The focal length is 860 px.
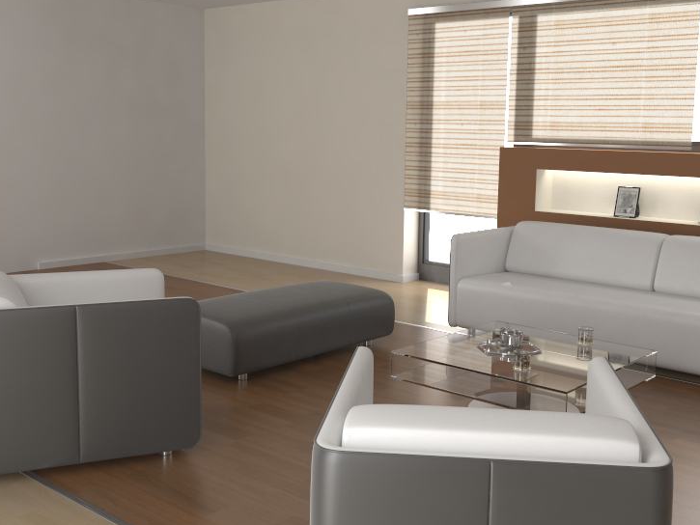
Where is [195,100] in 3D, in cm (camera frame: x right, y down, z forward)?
(-160, -168, 890)

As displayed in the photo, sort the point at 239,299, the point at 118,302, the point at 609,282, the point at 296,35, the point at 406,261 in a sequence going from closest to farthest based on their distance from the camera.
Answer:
the point at 118,302 → the point at 239,299 → the point at 609,282 → the point at 406,261 → the point at 296,35

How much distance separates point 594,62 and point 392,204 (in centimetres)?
217

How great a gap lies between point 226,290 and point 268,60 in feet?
8.42

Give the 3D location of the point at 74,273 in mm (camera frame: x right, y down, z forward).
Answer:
(-1226, 48, 3861)

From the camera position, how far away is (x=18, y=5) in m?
7.41

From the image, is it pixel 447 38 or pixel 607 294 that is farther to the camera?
pixel 447 38

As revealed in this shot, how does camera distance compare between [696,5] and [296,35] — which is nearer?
[696,5]

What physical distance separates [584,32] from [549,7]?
1.15ft

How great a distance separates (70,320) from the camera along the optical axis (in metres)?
3.18

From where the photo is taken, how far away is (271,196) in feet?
27.7

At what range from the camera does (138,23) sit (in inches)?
326

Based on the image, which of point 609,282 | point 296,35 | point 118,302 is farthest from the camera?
point 296,35

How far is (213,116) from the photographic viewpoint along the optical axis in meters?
8.92

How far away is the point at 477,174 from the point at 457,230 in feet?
2.22

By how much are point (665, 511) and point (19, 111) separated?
23.1ft

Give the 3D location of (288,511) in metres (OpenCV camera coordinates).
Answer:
(-0.21, 0.86, 3.00)

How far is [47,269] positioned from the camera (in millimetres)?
7820

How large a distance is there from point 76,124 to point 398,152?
119 inches

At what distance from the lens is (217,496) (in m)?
3.12

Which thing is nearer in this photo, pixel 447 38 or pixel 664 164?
pixel 664 164

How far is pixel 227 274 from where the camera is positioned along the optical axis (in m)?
7.71

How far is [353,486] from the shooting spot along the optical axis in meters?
1.79
